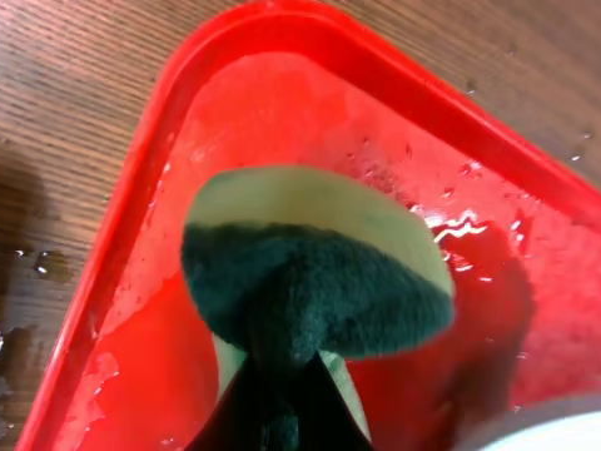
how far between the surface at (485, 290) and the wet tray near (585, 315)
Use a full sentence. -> The direct distance between the surface at (485, 290) and the wet tray near (585, 315) works out to 9.4 cm.
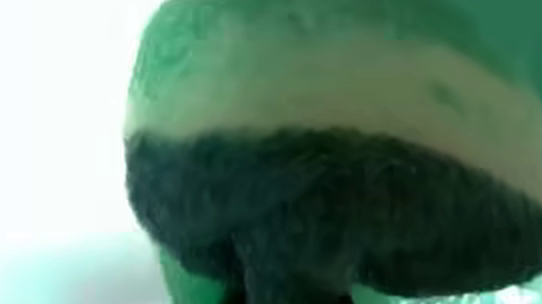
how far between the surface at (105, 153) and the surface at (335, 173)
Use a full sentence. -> The direct distance between the surface at (105, 153) and the surface at (335, 173) works out to 3.1 cm.
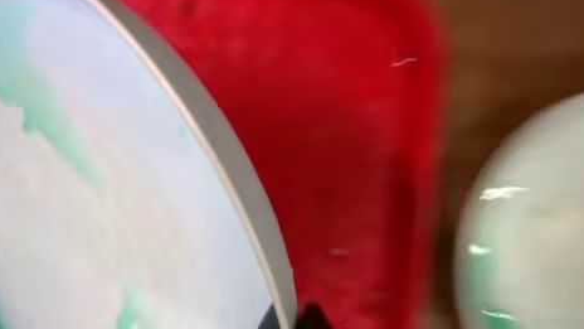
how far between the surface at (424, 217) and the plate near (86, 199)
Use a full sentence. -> The direct distance between the surface at (424, 217) and the plate near (86, 199) works out to 15.8 cm.
